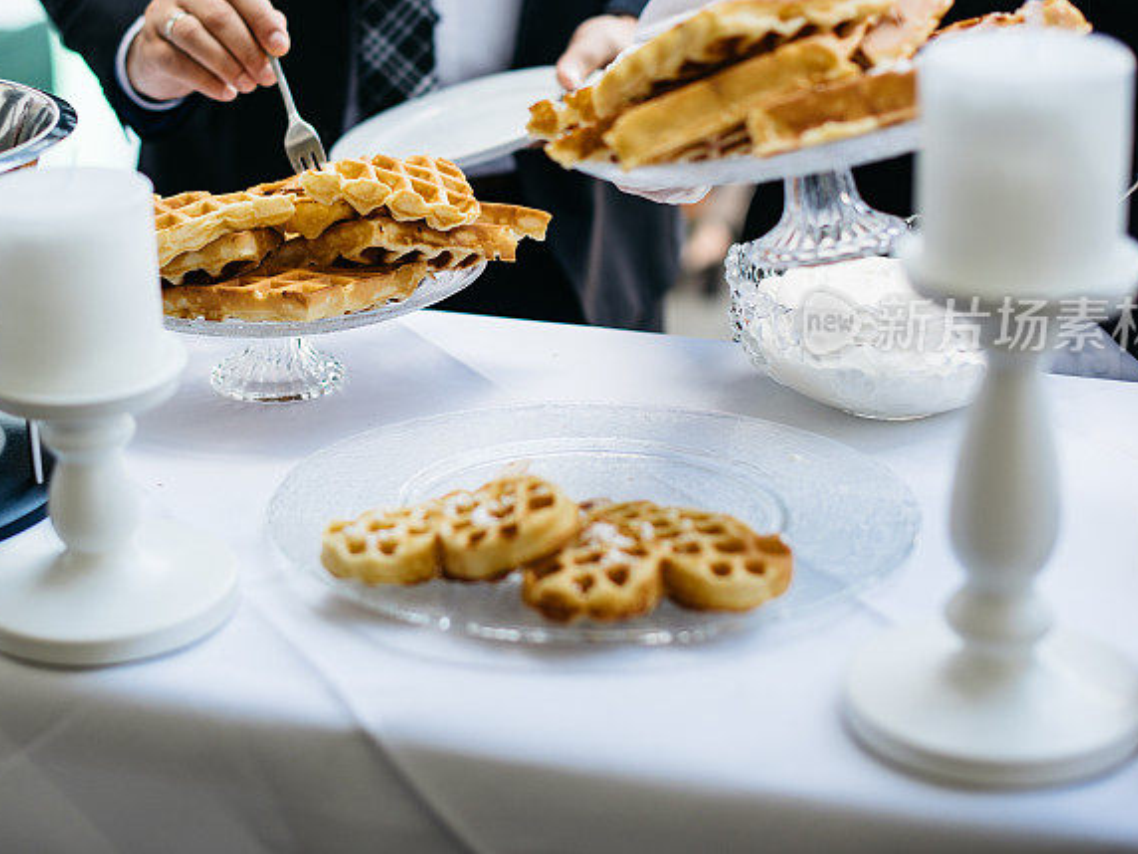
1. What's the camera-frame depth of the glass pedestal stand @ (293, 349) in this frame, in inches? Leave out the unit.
51
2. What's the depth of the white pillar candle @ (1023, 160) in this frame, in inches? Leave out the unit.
33
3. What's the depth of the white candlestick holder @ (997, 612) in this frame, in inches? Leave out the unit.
36
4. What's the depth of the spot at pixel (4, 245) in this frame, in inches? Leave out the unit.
37
